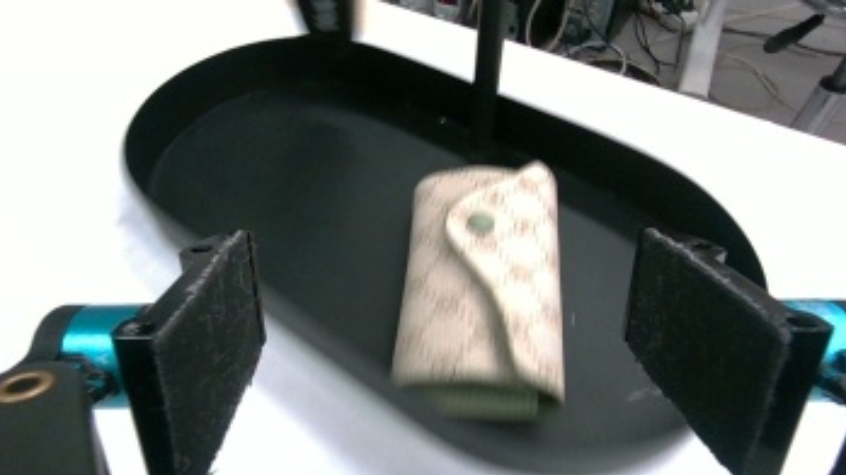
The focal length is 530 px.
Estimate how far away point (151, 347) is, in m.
0.07
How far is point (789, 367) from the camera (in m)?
0.07
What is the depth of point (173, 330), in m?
0.07
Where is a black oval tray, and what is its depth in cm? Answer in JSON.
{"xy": [287, 141], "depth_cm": 29.2}
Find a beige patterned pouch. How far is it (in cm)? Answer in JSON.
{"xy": [478, 340], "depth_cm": 17.9}
